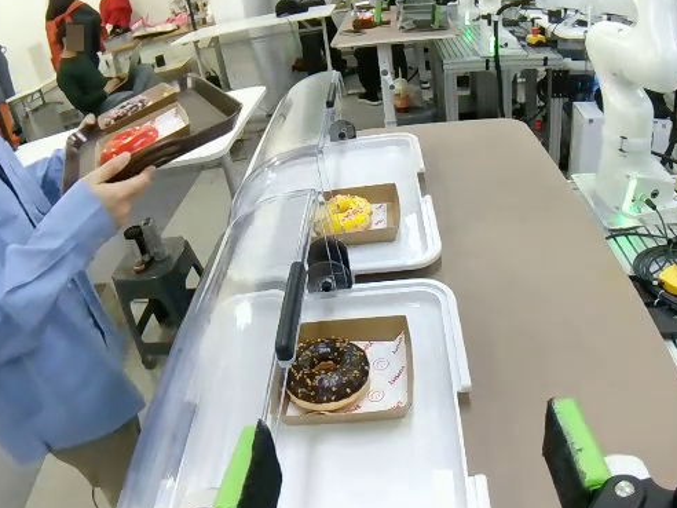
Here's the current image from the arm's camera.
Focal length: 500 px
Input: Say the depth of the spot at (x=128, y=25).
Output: Around 408.4 cm
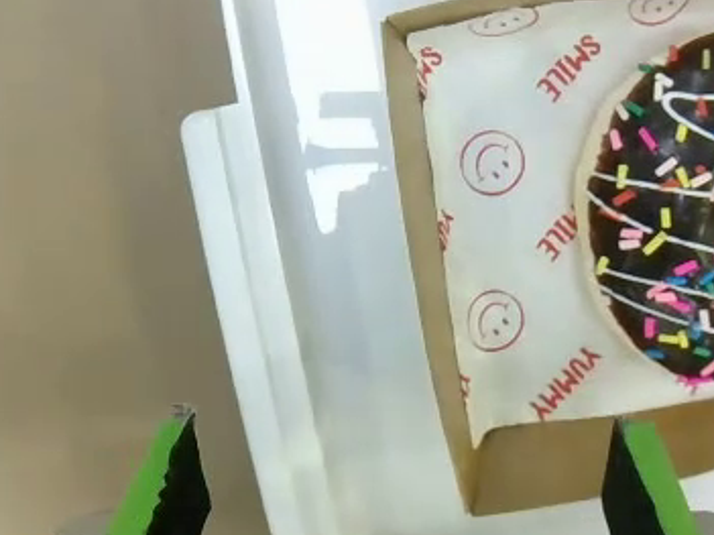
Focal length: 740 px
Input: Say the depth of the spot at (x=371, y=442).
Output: Around 21.4 cm
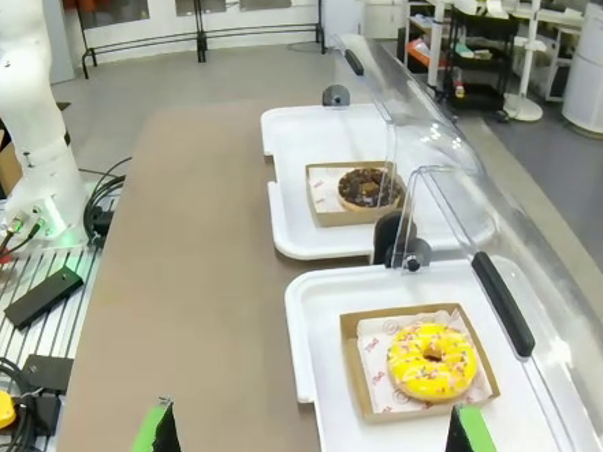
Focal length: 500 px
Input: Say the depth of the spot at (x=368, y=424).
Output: Around 45.2 cm
